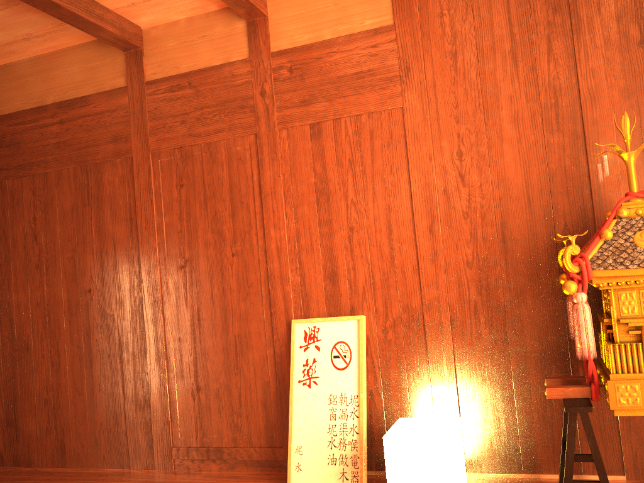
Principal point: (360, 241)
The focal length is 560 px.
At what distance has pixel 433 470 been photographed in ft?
7.24

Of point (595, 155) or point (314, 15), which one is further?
point (314, 15)

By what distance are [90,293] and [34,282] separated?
430mm

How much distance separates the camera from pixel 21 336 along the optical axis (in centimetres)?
345

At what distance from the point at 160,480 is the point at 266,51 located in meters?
2.35

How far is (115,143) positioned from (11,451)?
2031mm

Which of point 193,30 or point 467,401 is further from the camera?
point 193,30

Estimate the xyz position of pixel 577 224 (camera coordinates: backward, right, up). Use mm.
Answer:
(-2487, 969, 75)

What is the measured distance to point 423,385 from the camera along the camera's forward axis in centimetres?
268

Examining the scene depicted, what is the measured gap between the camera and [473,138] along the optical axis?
2.64m

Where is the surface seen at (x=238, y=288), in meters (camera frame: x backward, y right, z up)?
(-3.00, -0.66, -0.25)

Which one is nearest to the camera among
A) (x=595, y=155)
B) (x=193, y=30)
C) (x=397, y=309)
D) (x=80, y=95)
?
(x=595, y=155)

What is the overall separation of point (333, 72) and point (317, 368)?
151 centimetres

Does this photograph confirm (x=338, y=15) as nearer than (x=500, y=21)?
No

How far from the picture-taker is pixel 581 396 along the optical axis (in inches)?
82.0

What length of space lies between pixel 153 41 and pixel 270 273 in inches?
60.3

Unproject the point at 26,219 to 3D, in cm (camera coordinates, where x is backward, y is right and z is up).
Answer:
(-347, -209, 14)

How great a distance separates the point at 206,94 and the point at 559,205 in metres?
1.95

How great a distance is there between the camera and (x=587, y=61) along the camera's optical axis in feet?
8.15

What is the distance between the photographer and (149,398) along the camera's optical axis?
3.15 metres

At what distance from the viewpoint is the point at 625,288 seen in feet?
6.62

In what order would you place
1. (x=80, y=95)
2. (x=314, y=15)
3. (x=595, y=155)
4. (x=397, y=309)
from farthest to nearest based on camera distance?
(x=80, y=95), (x=314, y=15), (x=397, y=309), (x=595, y=155)

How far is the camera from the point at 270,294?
9.61 feet
